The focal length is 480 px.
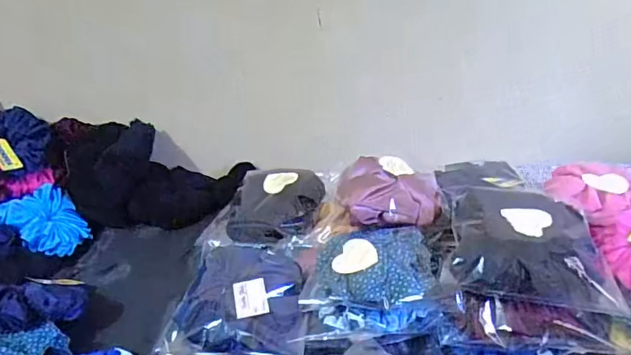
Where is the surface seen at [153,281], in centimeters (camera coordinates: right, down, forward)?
(-20.9, 13.5, 62.0)

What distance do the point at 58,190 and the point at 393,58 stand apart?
54.3cm

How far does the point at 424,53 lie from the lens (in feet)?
2.322

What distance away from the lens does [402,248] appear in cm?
46.8

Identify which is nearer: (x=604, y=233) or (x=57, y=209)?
(x=604, y=233)

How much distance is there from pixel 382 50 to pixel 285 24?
15.0 centimetres

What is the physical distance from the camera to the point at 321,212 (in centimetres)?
58.9

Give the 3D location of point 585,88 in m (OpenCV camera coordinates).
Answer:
(0.391, -0.130, 0.695)

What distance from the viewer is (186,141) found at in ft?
2.720

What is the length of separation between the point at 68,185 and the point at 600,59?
80.8 centimetres

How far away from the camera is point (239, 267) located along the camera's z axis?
513mm

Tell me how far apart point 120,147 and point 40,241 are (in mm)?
170

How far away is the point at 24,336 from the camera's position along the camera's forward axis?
48.3 centimetres

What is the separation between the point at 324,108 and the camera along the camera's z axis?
74.4 cm

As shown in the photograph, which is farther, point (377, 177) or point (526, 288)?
point (377, 177)

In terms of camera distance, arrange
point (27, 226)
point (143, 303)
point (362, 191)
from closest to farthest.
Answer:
point (362, 191), point (143, 303), point (27, 226)

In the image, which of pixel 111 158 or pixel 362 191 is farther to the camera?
pixel 111 158

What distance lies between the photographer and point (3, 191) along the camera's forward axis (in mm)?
710

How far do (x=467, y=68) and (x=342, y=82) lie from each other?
185mm

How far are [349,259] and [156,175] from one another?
39.9cm

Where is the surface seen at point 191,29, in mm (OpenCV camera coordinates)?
(-196, -233, 756)

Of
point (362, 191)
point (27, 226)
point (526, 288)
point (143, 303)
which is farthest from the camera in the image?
point (27, 226)

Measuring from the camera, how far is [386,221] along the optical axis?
1.691 ft
